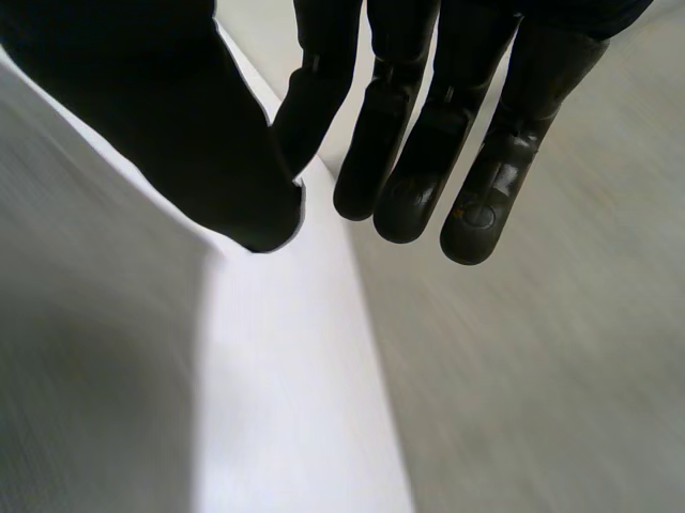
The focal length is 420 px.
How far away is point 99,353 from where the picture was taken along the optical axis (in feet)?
0.759

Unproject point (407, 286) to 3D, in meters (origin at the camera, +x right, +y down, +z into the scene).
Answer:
(0.116, 0.058, 0.720)

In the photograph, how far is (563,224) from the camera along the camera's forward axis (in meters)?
0.643

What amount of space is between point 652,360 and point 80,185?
634 millimetres

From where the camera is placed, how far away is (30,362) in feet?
0.643

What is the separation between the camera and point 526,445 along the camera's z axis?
0.539 m

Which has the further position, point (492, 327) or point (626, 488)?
point (492, 327)

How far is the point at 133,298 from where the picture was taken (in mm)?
270

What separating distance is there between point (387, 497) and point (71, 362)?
422 mm

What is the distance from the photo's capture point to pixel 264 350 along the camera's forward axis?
1.256 feet

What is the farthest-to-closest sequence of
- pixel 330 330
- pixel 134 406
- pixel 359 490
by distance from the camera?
pixel 330 330 → pixel 359 490 → pixel 134 406

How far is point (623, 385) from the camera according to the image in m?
0.520

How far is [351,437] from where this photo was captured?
0.476m

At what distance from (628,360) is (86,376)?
59.2cm

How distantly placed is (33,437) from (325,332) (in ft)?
1.195

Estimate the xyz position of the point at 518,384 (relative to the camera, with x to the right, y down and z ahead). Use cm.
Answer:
(24.7, 18.0, 57.6)

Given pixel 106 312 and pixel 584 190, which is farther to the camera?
pixel 584 190

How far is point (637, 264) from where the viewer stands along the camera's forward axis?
0.572 metres

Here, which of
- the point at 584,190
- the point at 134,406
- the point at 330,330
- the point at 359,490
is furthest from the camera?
the point at 584,190

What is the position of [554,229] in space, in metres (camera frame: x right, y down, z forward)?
(0.333, -0.037, 0.646)

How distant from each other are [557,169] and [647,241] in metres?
0.177

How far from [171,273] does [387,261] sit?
0.496m

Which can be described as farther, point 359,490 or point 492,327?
point 492,327
